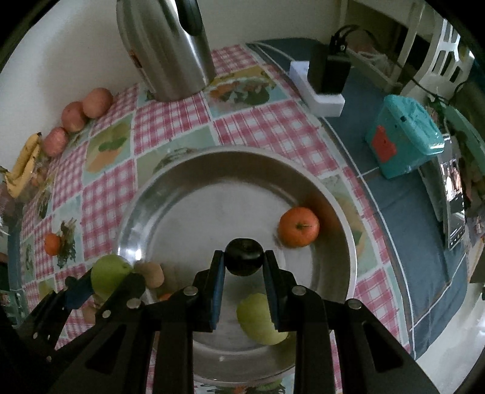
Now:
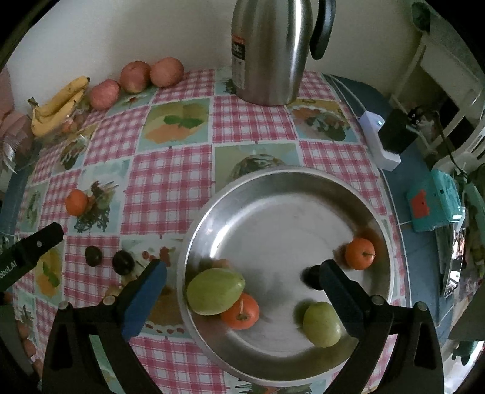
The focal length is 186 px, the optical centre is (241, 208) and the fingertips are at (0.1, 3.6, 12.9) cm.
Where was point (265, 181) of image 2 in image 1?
[170, 177]
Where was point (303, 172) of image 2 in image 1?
[205, 153]
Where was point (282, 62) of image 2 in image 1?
[177, 52]
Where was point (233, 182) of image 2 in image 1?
[140, 189]
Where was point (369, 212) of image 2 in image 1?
[299, 173]
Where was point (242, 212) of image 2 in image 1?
[162, 214]
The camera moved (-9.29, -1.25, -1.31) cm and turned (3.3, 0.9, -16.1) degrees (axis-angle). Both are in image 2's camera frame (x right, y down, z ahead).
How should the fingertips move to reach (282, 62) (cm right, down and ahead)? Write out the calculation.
Same point in image 1: (177, 52)
Lens distortion: too large to triangulate
Depth by eye ≈ 20.6 cm
Right of the camera ≈ 5.9 cm
Down from the camera ≈ -21.4 cm
From the fingertips = (right, down, depth) − fingertips = (5.9, -21.4, 20.6) − (0.1, 3.6, 12.9) = (5.8, -25.0, 7.7) cm
Would closing now pinch that exact spot? no
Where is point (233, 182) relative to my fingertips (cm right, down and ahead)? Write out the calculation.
Same point in image 1: (140, 189)
Lens distortion: too large to triangulate
Depth by eye ≈ 18.8 cm
Right of the camera = (x − centre x) × depth ÷ focal length = (233 − 241) × 18.8 ÷ 186 = -0.8 cm
Down from the camera = (y − centre y) × depth ÷ focal length = (182 − 208) × 18.8 ÷ 186 = -2.6 cm
From the fingertips = (right, down, depth) − fingertips = (-0.8, -2.6, 18.8) − (0.1, 3.6, 12.9) = (-0.9, -6.2, 5.9) cm
Would closing now pinch that exact spot? no
